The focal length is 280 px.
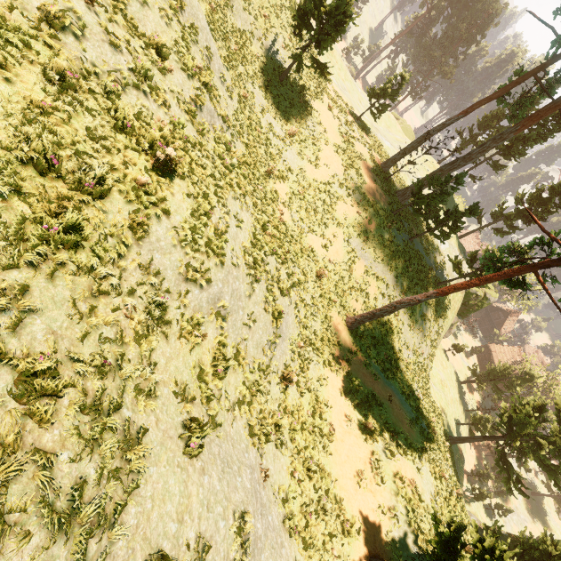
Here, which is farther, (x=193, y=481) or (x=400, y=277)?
(x=400, y=277)

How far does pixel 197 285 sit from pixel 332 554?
32.5 ft

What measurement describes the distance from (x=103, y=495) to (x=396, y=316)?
23665mm

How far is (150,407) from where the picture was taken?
4.94m

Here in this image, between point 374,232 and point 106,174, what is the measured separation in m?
21.7

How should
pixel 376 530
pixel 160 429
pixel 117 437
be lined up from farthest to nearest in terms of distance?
pixel 376 530, pixel 160 429, pixel 117 437

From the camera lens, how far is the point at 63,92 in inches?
222

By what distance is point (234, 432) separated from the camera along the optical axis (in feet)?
25.2

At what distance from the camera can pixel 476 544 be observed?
26.4 feet

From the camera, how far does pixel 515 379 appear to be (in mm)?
43785

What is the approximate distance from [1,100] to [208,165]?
5859 millimetres

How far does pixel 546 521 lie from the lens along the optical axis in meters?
55.2

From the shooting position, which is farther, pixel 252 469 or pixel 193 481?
pixel 252 469

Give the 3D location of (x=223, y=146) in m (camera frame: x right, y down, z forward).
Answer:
(-2.41, -5.70, 12.03)

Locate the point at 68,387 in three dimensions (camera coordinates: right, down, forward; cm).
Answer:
(-277, 139, 371)

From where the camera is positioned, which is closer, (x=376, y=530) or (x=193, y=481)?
(x=193, y=481)

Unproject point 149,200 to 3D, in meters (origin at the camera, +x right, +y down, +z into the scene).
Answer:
(-2.91, -1.79, 6.33)

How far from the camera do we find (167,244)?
6.73 meters

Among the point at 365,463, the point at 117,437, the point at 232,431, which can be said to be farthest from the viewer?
the point at 365,463

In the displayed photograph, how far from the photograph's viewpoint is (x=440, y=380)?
4061cm

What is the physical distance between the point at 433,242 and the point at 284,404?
30.9 meters

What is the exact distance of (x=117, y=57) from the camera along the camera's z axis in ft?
23.7

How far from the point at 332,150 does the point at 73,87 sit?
70.9 ft
